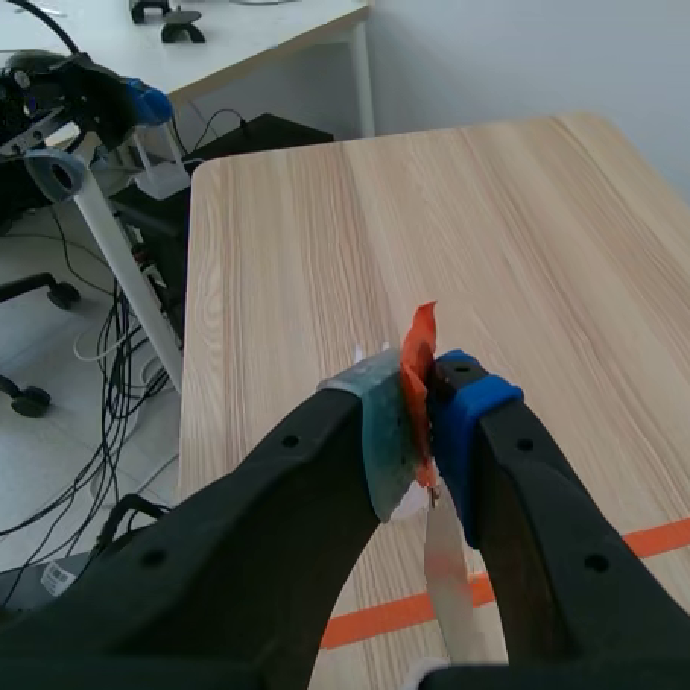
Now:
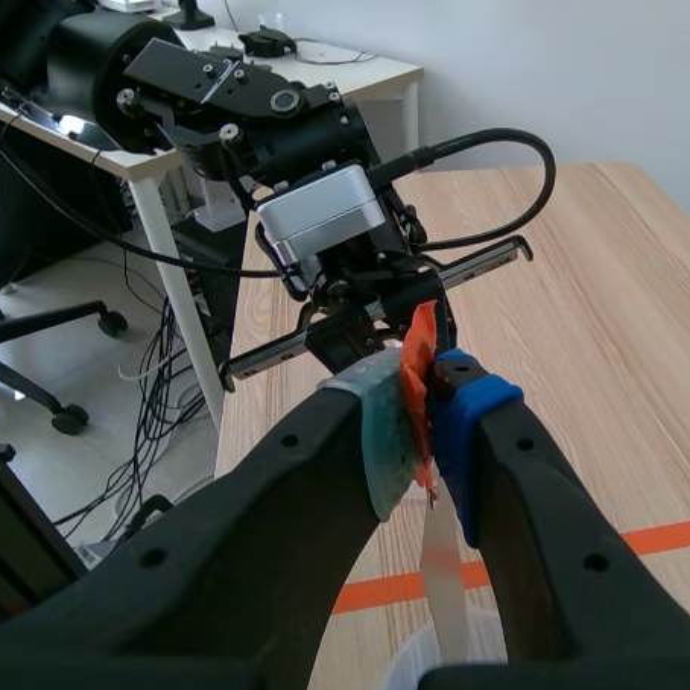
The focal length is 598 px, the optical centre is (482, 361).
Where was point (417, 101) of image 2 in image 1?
[365, 44]
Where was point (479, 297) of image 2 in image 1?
[441, 281]
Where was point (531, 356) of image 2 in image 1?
[498, 350]
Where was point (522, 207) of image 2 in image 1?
[482, 173]
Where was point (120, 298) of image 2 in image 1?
[66, 271]
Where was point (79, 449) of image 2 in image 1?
[46, 431]
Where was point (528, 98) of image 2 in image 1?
[484, 37]
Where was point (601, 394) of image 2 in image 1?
[571, 389]
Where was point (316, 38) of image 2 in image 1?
out of view
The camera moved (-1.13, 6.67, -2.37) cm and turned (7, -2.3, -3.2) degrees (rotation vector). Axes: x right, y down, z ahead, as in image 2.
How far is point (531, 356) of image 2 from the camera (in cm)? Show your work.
In image 1: (498, 350)
Lens distortion: small
With the camera's turn undone = (498, 350) rotated by (-7, 2.3, 3.2) degrees = (521, 425)
Parallax in y = 425 - 356 = 69 px
Pixels from centre = 425 - 361 = 64 px
Depth = (focal length * move down - pixels from centre * move ahead) / parallax = (598 * 6.67 - 64 * (-2.37)) / 69 = (3988.66 - (-151.68)) / 69 = 4140.34 / 69 = 60.0 cm
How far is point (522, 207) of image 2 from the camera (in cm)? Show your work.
In image 1: (482, 173)
Lens distortion: small
With the camera's turn undone = (482, 173) rotated by (-7, 2.3, 3.2) degrees = (514, 251)
Parallax in y = 251 - 207 = 44 px
Pixels from centre = 251 - 361 = -110 px
Depth = (focal length * move down - pixels from centre * move ahead) / parallax = (598 * 6.67 - (-110) * (-2.37)) / 44 = (3988.66 - 260.7) / 44 = 3727.96 / 44 = 84.7 cm
